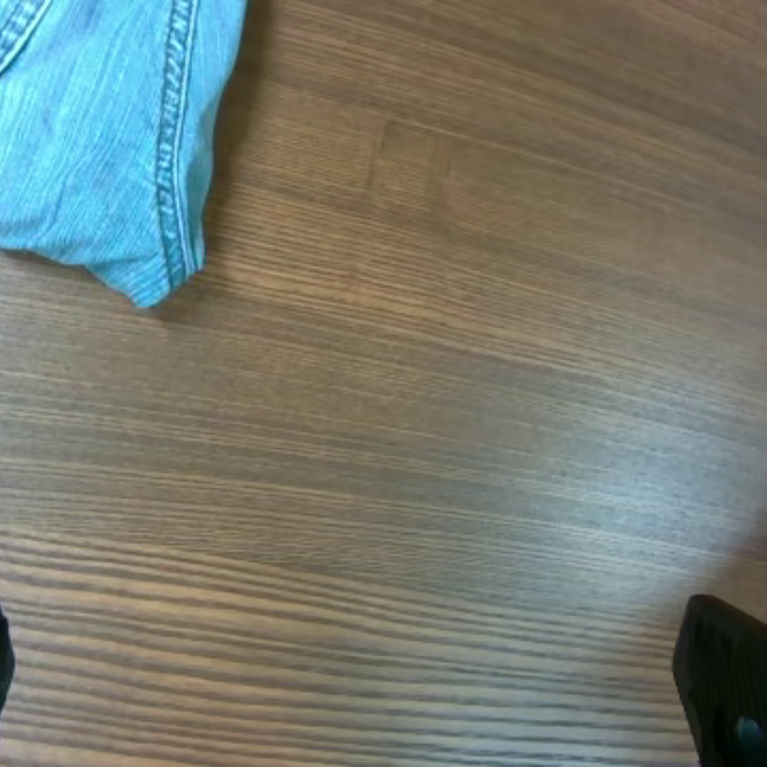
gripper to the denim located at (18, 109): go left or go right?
left

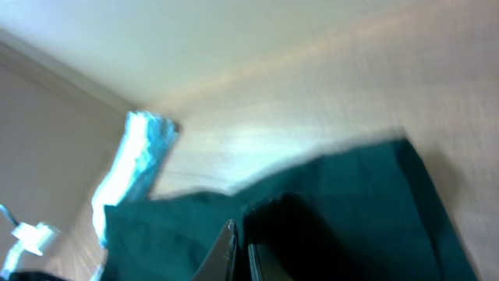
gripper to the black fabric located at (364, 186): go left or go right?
right

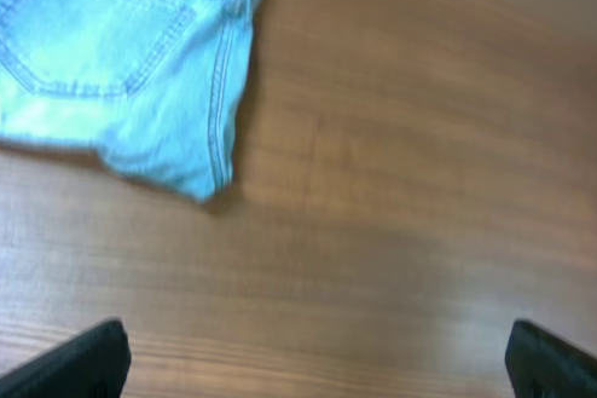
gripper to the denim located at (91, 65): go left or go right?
left

